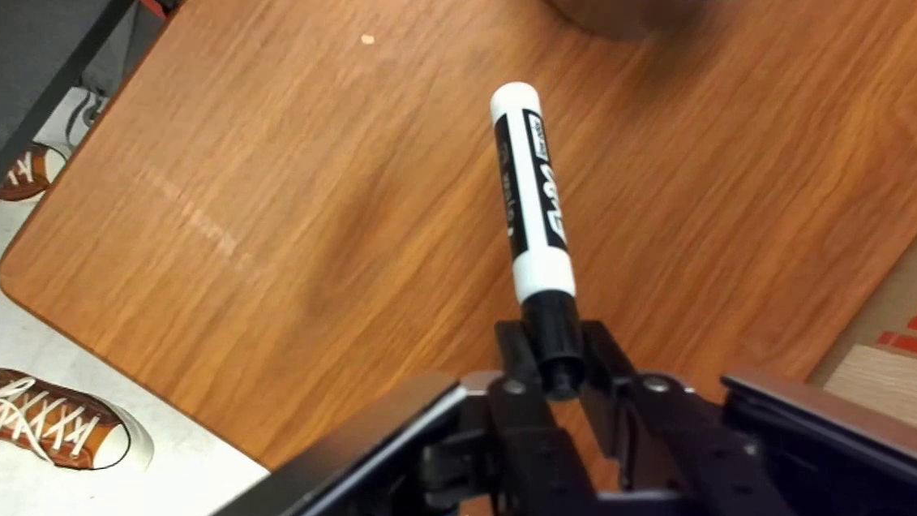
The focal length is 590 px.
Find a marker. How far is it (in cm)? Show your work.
Position in the image: (542, 273)
Edge pixels: (510, 245), (565, 237)
Span in the image = √((565 - 510)² + (245 - 237)²) = 56 px
Physical span ≈ 1.6 cm
Distance from the camera = focal length × physical span / span in the image = 590 × 1.6 / 56 = 16.9 cm
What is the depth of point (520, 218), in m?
0.17
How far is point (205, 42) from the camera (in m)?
0.26
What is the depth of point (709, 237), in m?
0.28
